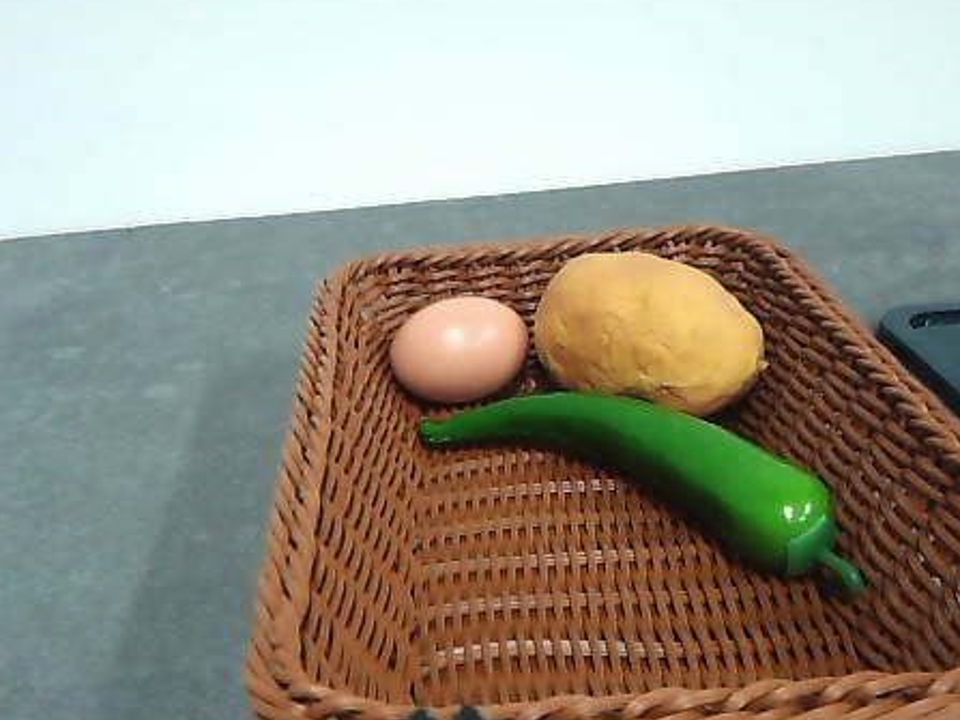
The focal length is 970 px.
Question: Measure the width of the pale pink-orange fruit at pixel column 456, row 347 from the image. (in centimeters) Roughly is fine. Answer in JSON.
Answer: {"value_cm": 6}

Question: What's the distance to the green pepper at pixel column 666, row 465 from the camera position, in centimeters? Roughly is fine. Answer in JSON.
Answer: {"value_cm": 33}

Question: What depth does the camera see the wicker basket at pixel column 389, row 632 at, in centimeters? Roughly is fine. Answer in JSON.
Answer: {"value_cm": 29}

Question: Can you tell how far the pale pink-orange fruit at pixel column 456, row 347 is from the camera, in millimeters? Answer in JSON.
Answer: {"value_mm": 395}

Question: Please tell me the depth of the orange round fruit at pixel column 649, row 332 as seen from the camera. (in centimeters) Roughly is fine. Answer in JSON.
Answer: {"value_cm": 36}

